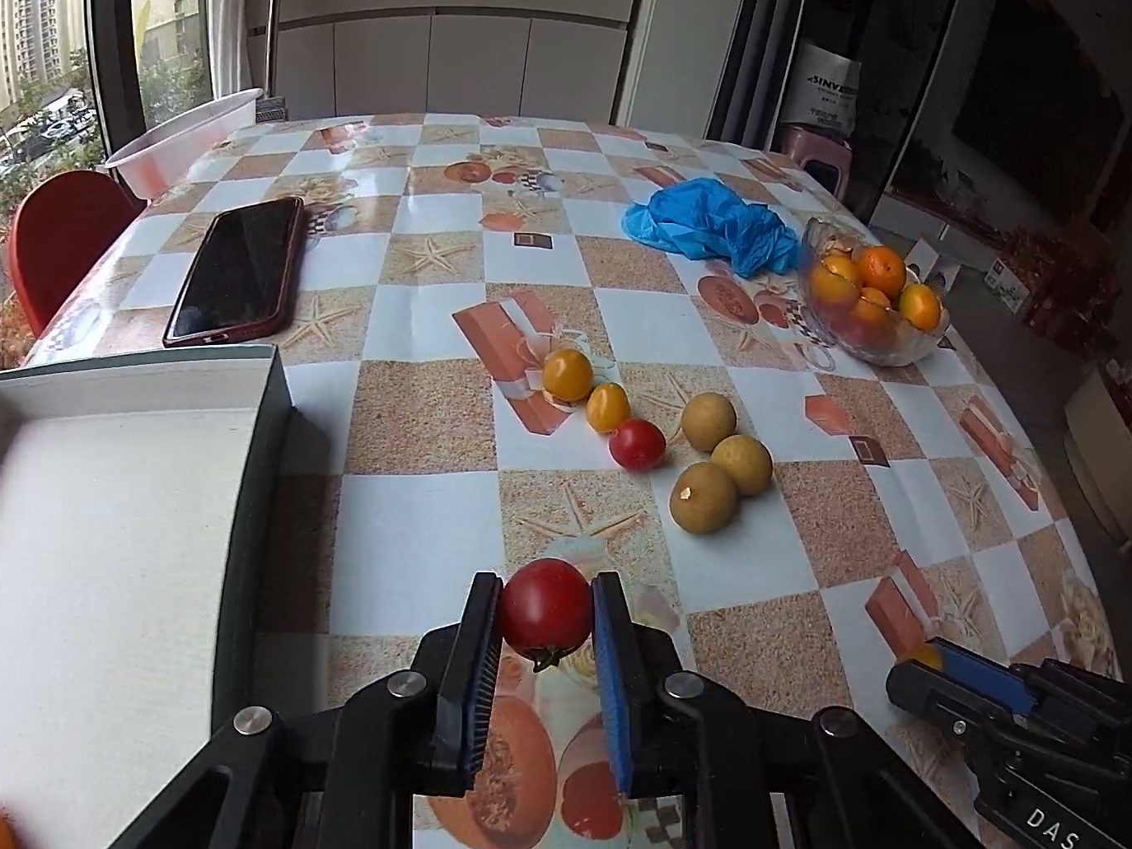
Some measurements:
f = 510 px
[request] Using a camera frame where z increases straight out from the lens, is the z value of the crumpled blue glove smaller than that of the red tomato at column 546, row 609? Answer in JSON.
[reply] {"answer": "no"}
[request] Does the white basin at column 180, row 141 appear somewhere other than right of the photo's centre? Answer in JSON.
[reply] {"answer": "yes"}
